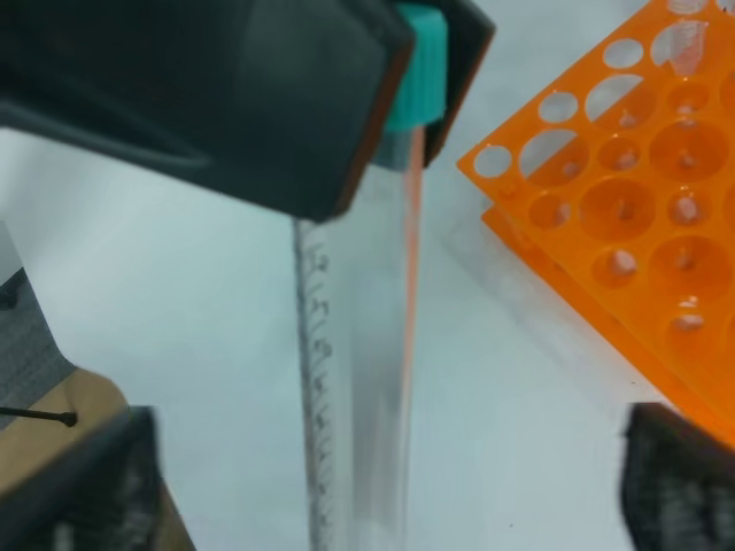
(1) For this image, determine the depth of pixel (128,431).
Solution: 0.107 m
(2) Which is further off, pixel (450,444) or the rack @ (643,218)?
Solution: Pixel (450,444)
(3) How far is pixel (570,503) away from the rack @ (643,218)?
Solution: 0.121 m
(4) How far back from the lens is pixel (445,506)?
Solution: 0.312 m
(5) Taking 0.7 m as the threshold, is pixel (501,463) beyond it from the camera? True or false?
Solution: False
(6) Is pixel (620,263) less than 0.13 m from the camera? True or false?
Solution: False
